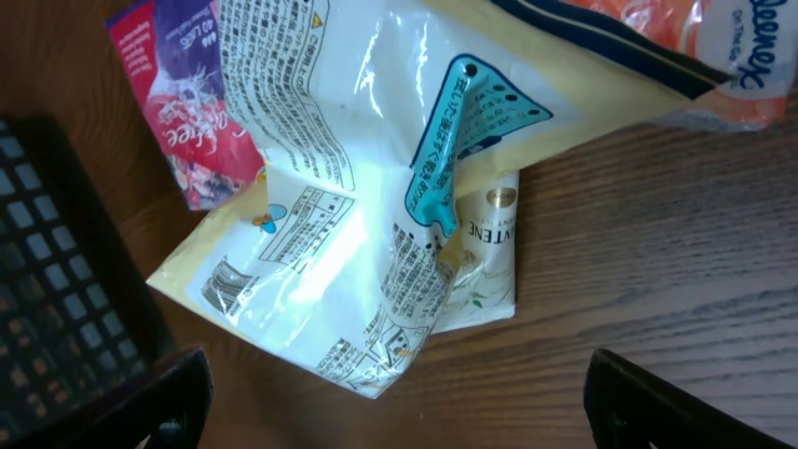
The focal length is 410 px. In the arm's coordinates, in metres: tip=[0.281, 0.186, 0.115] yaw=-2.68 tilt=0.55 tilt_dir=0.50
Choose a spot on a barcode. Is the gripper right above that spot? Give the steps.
Barcode: at (226, 284)
Spot straight below the gripper: (507, 233)
Offset right in the picture ≈ -0.098 m
Offset up in the picture ≈ -0.024 m
Picture right, in the arm's axes = (cos(yaw), sin(yaw)) = (cos(-2.68), sin(-2.68)) = (-0.895, -0.445)
Picture up, in the arm's axes = (-sin(yaw), cos(yaw)) = (0.445, -0.895)
Move = offset right × picture right + offset up × picture up = -0.098 × (-0.895, -0.445) + (-0.024) × (0.445, -0.895) = (0.077, 0.065) m
Target = tip + move = (0.281, 0.186) + (0.077, 0.065) = (0.358, 0.251) m
Distance to move = √(0.077² + 0.065²) = 0.101 m
Lined up (within 0.02 m)? 0.101 ≥ 0.02, so no
